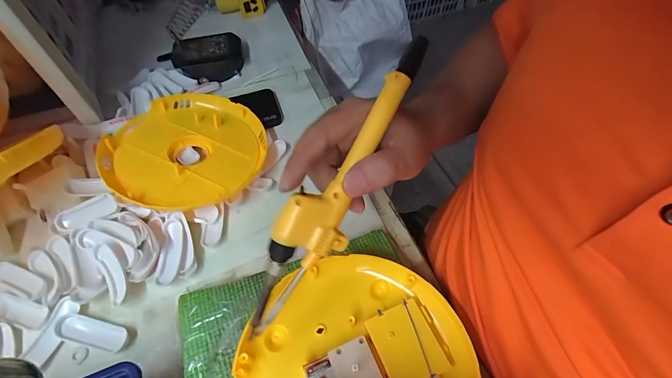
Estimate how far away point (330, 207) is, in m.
0.203
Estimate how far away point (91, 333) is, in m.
0.291
